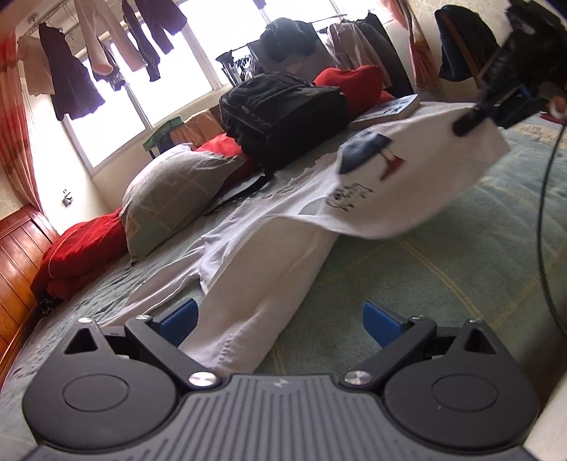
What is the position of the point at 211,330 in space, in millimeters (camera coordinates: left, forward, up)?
(62, 222, -81)

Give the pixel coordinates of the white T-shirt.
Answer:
[269, 284]

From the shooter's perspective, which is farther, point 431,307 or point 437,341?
point 431,307

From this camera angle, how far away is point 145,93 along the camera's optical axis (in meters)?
2.04

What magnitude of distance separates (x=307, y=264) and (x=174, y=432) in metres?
0.22

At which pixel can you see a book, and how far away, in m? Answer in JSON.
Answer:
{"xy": [390, 110], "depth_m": 0.706}

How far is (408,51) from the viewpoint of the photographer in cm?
155.2

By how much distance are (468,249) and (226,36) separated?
9.219 feet

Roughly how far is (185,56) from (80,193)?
1.64 m

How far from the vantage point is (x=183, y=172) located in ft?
2.45

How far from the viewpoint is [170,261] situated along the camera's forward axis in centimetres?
54.4

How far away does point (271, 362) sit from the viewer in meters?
0.21

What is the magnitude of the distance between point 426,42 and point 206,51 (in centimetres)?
198.1

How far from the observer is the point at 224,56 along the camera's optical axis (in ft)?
5.07

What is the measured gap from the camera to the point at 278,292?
9.45 inches

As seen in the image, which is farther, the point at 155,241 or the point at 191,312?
the point at 155,241

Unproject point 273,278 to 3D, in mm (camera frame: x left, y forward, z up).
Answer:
(7, 244, -36)

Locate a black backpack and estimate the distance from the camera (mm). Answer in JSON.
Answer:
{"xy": [284, 110], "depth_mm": 657}

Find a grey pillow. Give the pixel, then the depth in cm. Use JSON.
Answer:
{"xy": [170, 199], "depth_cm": 71.9}

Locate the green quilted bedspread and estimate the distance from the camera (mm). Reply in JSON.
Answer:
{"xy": [443, 284], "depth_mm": 186}

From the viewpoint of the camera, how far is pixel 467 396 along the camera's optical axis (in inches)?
1.74
